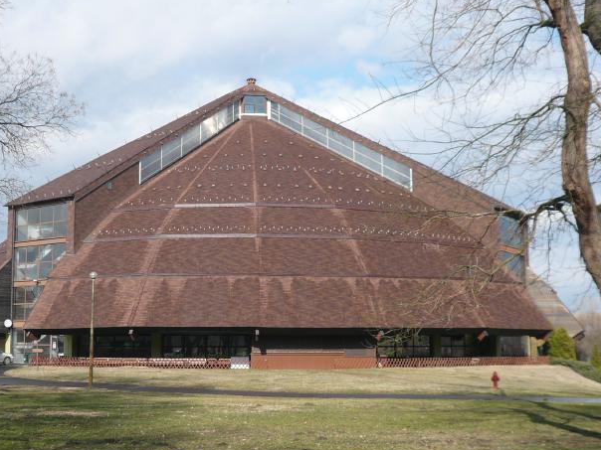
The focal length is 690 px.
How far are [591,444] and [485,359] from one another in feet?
112

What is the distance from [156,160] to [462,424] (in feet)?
146

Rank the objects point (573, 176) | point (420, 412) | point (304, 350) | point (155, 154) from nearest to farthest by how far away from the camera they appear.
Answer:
point (573, 176), point (420, 412), point (304, 350), point (155, 154)

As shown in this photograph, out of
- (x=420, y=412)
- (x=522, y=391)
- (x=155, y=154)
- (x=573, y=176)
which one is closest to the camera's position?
(x=573, y=176)

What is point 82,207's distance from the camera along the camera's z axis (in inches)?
2012

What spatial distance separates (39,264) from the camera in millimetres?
52698

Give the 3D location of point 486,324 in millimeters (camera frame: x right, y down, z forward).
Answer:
(12218, 6570, 46203)

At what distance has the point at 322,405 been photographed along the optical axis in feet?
71.8

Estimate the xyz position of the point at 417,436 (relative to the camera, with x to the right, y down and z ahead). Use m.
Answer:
(2.54, 4.61, 15.13)

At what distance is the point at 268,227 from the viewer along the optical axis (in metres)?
48.0

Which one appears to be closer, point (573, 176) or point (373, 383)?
point (573, 176)

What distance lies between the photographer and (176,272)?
44.9m

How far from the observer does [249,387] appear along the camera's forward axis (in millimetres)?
31459

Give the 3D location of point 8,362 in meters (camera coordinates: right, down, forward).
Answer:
(-22.02, 10.36, 50.85)

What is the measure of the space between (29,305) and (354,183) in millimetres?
27235

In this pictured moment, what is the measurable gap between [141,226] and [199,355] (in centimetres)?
1037

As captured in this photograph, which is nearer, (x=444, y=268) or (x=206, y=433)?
(x=206, y=433)

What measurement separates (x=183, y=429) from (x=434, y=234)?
36.9m

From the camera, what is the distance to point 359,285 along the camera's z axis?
45.3 meters

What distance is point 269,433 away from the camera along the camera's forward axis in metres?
14.8

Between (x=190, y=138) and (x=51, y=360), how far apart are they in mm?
23700

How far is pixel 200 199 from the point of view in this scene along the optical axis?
5054 cm

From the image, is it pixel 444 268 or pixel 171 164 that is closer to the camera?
pixel 444 268
